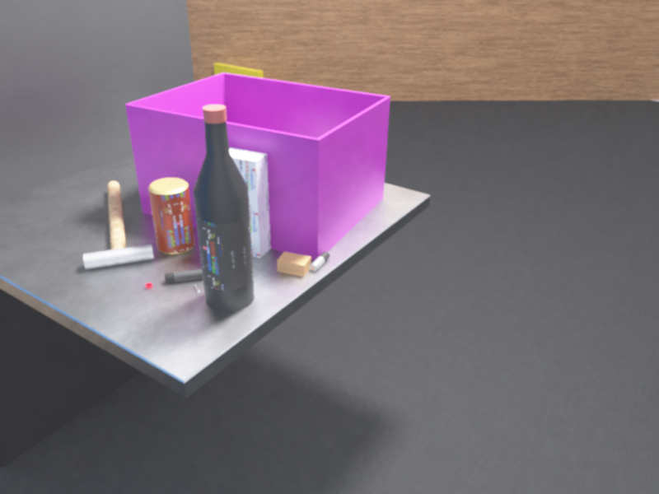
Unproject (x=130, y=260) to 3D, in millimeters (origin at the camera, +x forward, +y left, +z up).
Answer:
(970, 338, -23)

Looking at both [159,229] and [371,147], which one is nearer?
[159,229]

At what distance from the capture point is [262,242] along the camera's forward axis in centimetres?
99.4

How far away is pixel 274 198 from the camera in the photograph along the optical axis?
0.979 m

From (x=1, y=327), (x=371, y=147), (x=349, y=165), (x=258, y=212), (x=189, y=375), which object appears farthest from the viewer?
(x=1, y=327)

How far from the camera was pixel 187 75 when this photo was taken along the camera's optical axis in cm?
151.4

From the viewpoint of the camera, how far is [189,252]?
3.332 feet

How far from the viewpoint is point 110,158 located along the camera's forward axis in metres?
1.390

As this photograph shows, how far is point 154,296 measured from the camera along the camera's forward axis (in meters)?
0.893

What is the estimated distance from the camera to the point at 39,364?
1391mm

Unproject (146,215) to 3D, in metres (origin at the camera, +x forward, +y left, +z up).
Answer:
(1.141, 0.366, 0.063)

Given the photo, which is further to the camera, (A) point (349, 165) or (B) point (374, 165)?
(B) point (374, 165)

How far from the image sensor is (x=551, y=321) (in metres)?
1.948

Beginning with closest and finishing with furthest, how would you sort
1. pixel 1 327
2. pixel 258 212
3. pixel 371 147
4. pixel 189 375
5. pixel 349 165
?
pixel 189 375 < pixel 258 212 < pixel 349 165 < pixel 371 147 < pixel 1 327

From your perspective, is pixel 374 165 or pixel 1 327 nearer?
pixel 374 165

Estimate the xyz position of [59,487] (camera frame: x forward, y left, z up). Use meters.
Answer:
(1.346, 0.636, -0.566)

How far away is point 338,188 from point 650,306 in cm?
156.1

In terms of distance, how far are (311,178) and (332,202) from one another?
0.082m

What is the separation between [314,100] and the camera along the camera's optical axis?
119.8 centimetres

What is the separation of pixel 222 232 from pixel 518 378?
4.008ft

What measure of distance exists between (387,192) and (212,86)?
1.465 feet

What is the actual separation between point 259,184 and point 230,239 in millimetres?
169

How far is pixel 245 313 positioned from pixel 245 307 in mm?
14
